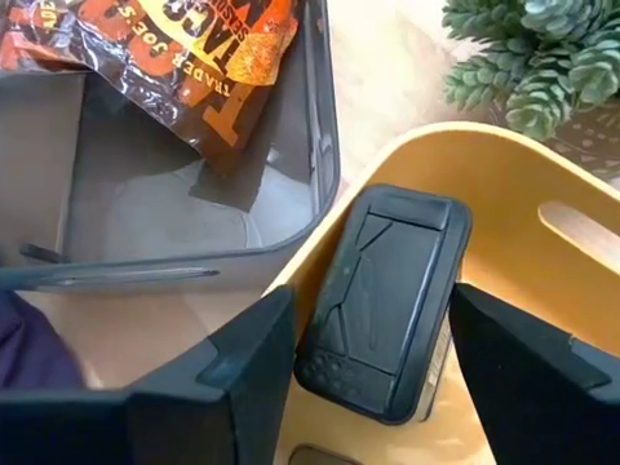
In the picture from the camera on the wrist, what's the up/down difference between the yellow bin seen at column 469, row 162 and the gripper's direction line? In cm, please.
2.9 centimeters up
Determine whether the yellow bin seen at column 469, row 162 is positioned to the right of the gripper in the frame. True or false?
true
